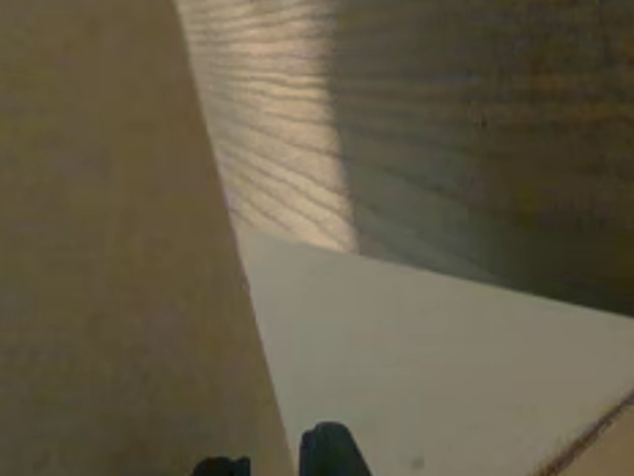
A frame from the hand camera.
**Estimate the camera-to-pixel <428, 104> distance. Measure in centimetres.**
25.4

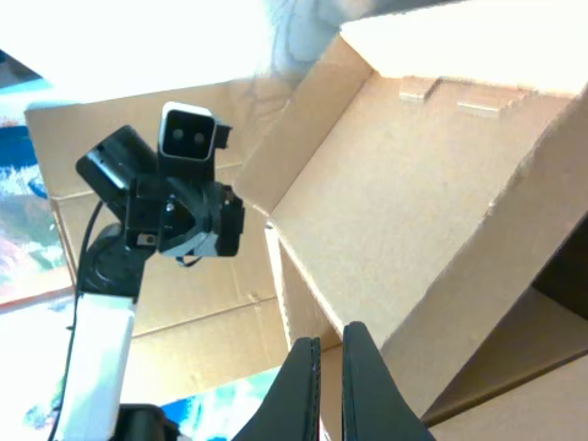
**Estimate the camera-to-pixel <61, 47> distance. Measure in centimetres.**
60.8

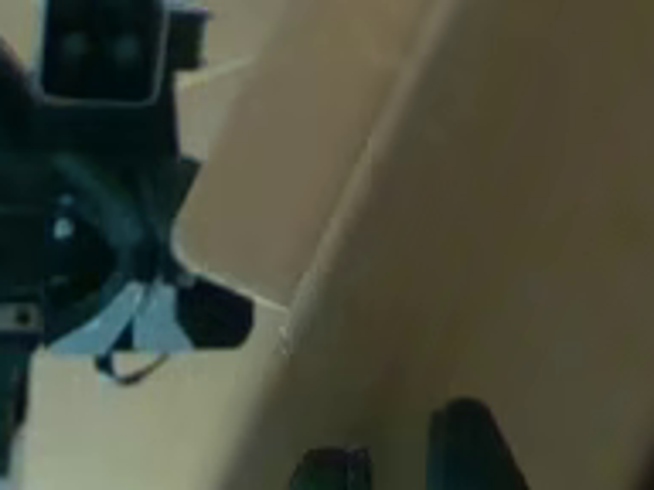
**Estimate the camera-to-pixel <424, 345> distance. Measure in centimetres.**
10.7

